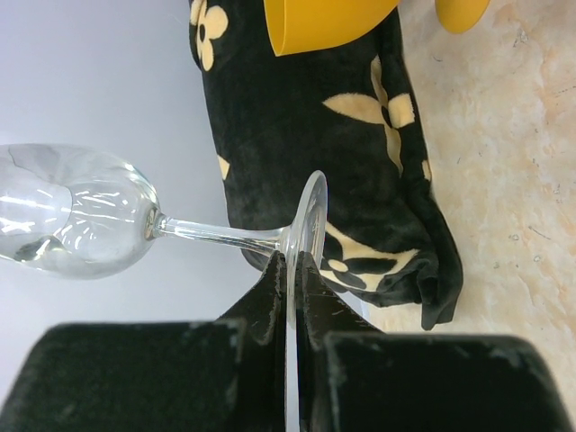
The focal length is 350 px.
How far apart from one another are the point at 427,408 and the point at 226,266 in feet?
2.120

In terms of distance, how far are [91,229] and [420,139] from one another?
1.132 feet

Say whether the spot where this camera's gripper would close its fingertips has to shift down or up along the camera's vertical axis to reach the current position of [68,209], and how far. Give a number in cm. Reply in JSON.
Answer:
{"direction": "up", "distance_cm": 2.2}

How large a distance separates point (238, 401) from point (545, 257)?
1.007 ft

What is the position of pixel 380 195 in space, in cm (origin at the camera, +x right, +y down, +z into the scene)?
(9.7, -2.3, 39.1)

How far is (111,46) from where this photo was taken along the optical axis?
631 millimetres

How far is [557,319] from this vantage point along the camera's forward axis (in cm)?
26.9

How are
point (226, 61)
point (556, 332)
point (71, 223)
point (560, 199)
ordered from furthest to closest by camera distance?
point (226, 61) > point (556, 332) > point (560, 199) > point (71, 223)

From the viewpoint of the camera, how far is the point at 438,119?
36.2 centimetres

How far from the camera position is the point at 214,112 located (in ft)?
1.591

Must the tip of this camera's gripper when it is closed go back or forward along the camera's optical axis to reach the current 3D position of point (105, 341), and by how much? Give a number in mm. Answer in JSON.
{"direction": "back", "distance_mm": 116}

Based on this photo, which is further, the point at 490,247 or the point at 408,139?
the point at 408,139

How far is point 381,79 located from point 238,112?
176mm

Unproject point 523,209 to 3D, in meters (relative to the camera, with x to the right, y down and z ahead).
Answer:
(0.186, -0.006, 0.280)

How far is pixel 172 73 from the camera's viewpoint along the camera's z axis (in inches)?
25.60

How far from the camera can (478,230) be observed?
1.104ft

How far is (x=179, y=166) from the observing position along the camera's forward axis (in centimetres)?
64.7

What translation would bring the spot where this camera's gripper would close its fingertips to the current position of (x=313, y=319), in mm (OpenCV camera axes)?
(4, 4, -69)

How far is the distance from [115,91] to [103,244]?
0.577 meters

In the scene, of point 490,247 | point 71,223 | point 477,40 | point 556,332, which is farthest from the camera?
point 490,247

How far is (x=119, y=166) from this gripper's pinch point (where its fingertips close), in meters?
0.099

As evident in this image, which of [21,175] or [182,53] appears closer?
[21,175]

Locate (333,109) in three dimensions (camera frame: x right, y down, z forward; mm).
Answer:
(45, -118, 385)

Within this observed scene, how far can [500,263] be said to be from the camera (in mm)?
315

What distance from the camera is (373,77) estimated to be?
1.349 ft

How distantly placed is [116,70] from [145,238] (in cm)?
59.4

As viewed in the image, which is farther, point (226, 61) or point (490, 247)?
point (226, 61)
